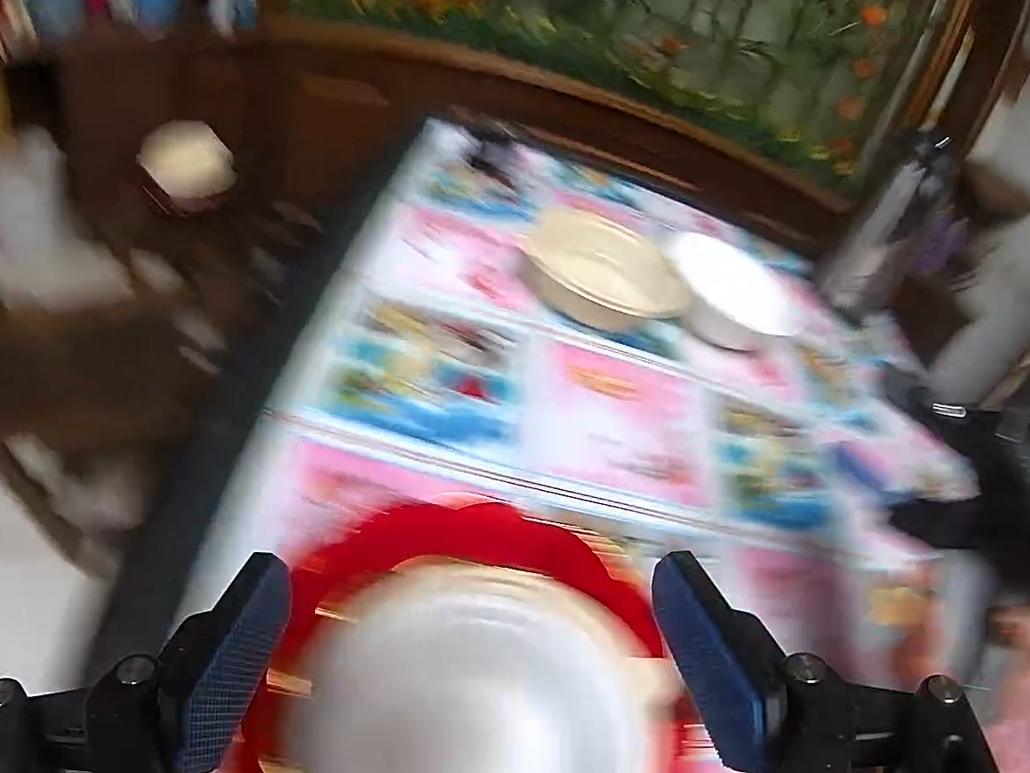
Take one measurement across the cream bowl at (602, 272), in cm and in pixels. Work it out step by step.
Actual span ~ 15.2 cm
Opposite edges: (521, 238), (683, 313)
Span in pixels = sqrt((683 - 521)**2 + (313 - 238)**2) = 179 px
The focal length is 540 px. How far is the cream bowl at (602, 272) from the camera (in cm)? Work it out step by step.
Depth = focal length * actual span / span in pixels = 540 * 15.2 / 179 = 45.9 cm
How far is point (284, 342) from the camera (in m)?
0.351
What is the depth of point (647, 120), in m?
1.201
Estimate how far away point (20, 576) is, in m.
0.774
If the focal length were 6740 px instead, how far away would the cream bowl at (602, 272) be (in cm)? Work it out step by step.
Depth = focal length * actual span / span in pixels = 6740 * 15.2 / 179 = 572.3 cm
